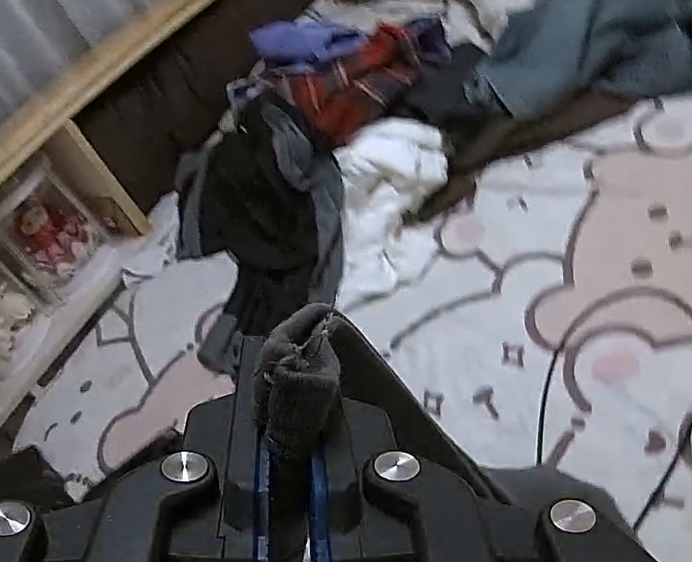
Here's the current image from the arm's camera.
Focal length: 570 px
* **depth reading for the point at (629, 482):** 40.9 cm
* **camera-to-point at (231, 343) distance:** 69.7 cm
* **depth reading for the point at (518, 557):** 7.3 cm
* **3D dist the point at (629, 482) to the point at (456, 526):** 41.9 cm
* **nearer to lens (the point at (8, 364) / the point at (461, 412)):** the point at (461, 412)
